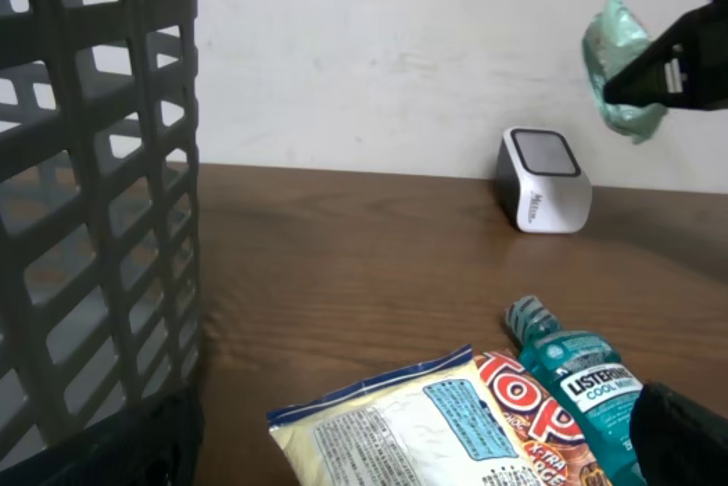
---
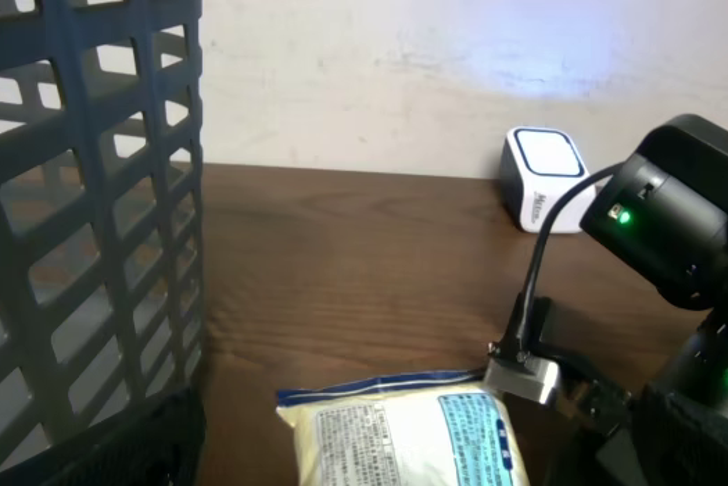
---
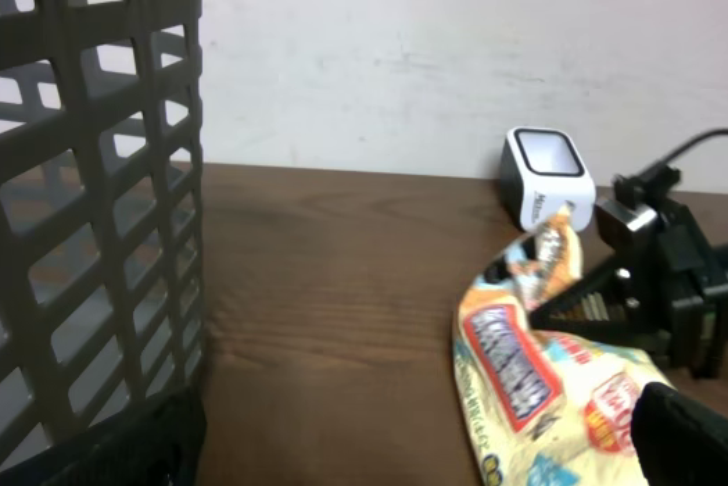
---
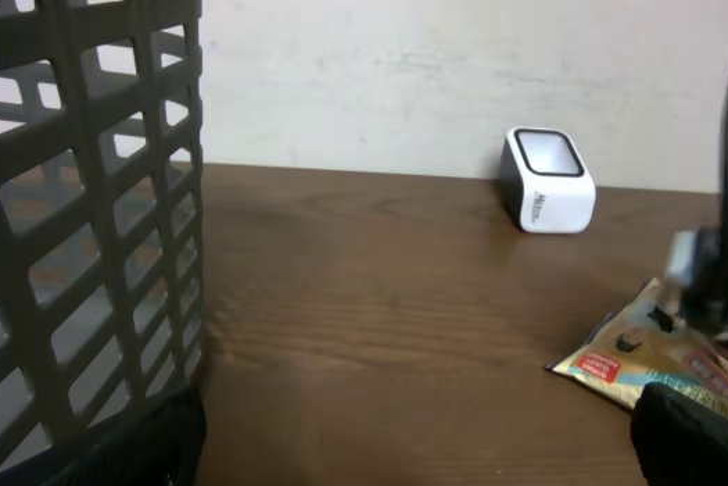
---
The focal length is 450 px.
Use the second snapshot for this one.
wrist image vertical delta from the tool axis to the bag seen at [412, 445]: 118 mm down
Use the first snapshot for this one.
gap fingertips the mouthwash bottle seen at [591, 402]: 214 mm
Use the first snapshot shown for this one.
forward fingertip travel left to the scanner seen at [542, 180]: 397 mm
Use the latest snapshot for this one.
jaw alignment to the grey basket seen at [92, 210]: 96 mm to the left and 24 mm up
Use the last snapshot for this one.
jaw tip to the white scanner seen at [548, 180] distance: 426 mm
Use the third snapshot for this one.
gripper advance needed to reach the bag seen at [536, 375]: 126 mm
